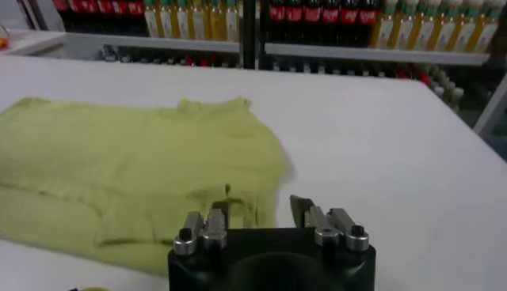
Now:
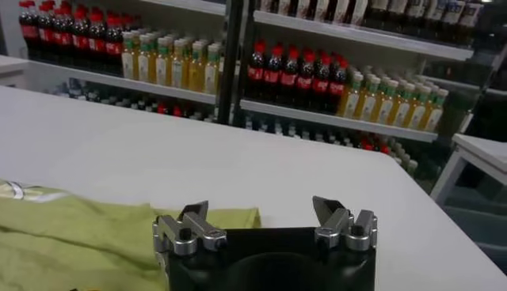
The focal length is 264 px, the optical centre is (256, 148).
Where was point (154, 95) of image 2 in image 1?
[181, 51]
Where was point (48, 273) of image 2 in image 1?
[113, 197]
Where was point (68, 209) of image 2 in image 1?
[119, 153]
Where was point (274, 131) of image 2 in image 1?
[302, 71]
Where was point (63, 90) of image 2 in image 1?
[100, 58]
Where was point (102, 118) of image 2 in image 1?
[135, 76]
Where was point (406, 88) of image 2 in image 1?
[452, 5]
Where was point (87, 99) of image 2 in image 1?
[120, 63]
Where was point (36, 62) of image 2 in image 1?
[72, 33]
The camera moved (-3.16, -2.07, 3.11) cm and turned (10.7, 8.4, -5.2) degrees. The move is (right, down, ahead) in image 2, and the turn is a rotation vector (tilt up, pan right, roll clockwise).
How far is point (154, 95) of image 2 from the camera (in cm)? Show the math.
Same point in image 1: (181, 51)
Lens distortion: small
Without the rotation = (181, 51) rotated by (-10.7, -8.4, 5.2) degrees = (149, 93)
Shift in x = 149 - 154 = -5 px, too small to triangulate
Depth ≈ 137.7 cm
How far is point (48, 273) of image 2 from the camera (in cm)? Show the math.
Same point in image 1: (113, 197)
Lens distortion: small
Without the rotation = (113, 197) rotated by (-10.7, -8.4, 5.2) degrees = (41, 241)
Shift in y = 241 - 273 = -32 px
Pixels from centre = 241 - 148 = 93 px
Depth = (focal length · move down - pixels from centre · move ahead) / shift = (264 · (-2.07) - 93 · 3.11) / (-32) = (-546.48 - 289.23) / (-32) = -835.71 / (-32) = 26.1 cm
